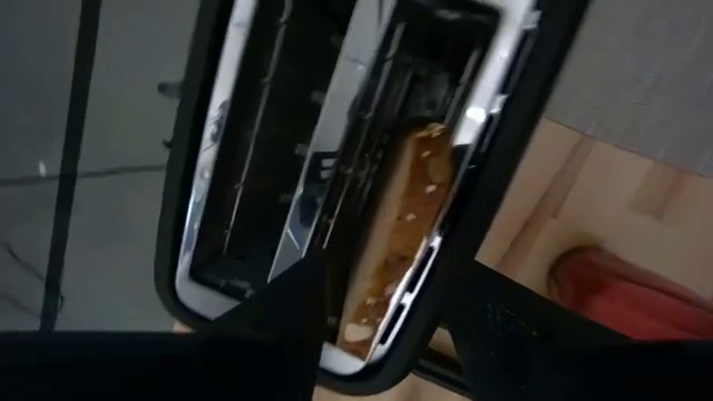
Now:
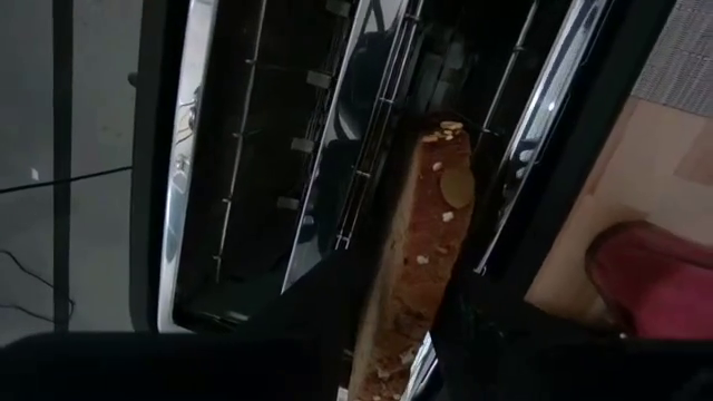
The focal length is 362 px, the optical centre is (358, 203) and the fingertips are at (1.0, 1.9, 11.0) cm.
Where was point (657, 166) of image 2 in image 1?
[612, 199]
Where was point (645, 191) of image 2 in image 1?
[601, 219]
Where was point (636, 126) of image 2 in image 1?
[593, 163]
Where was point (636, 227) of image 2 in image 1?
[589, 251]
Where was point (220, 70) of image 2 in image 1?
[244, 87]
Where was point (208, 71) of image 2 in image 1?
[235, 88]
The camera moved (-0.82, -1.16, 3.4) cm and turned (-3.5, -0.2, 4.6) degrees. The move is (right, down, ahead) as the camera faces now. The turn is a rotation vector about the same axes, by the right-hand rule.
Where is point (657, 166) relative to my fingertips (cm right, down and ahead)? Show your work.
Match in image 1: (612, 199)
Lens distortion: small
With the camera's turn undone = (612, 199) rotated by (3.5, 0.2, -4.6) degrees = (613, 156)
Shift in x = 613 - 657 = -44 px
Pixels from centre = 613 - 358 = 255 px
Depth = (focal length * move right - pixels from centre * move ahead) / shift = (362 * (-0.82) - 255 * 3.4) / (-44) = (-296.84 - 867) / (-44) = -1163.84 / (-44) = 26.5 cm
Right of the camera ~ 22.2 cm
Down from the camera ~ -2.8 cm
Offset = (right, down, depth) - fingertips = (22.2, -2.8, 26.5) - (1.0, 1.9, 11.0) = (21.2, -4.7, 15.5) cm
Between the fingers? no
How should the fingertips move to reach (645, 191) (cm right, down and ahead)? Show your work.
Match in image 1: (601, 219)
Lens distortion: small
With the camera's turn undone = (601, 219) rotated by (3.5, 0.2, -4.6) degrees = (603, 177)
Shift in x = 603 - 645 = -42 px
Pixels from centre = 603 - 358 = 245 px
Depth = (focal length * move right - pixels from centre * move ahead) / shift = (362 * (-0.82) - 245 * 3.4) / (-42) = (-296.84 - 833) / (-42) = -1129.84 / (-42) = 26.9 cm
Right of the camera ~ 21.6 cm
Down from the camera ~ -1.0 cm
Offset = (right, down, depth) - fingertips = (21.6, -1.0, 26.9) - (1.0, 1.9, 11.0) = (20.6, -2.9, 15.9) cm
Between the fingers? no
